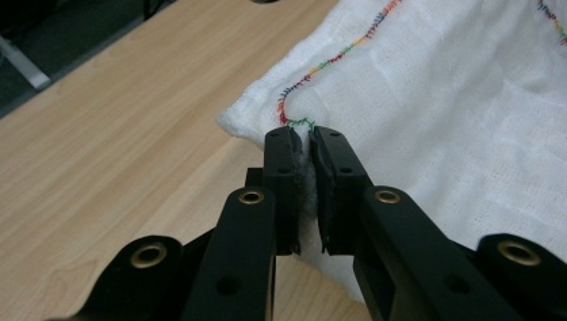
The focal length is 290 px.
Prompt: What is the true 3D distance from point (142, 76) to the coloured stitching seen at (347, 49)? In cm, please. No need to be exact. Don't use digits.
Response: twenty centimetres

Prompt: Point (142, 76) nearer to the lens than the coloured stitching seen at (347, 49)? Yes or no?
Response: no

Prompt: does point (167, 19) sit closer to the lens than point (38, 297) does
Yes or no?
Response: no

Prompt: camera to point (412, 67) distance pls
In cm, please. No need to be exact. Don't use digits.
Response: fifteen centimetres

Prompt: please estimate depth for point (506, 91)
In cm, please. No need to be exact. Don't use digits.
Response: twenty-one centimetres

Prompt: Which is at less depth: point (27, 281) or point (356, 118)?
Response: point (356, 118)

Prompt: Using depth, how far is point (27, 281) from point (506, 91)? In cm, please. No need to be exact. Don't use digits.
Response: thirty-five centimetres

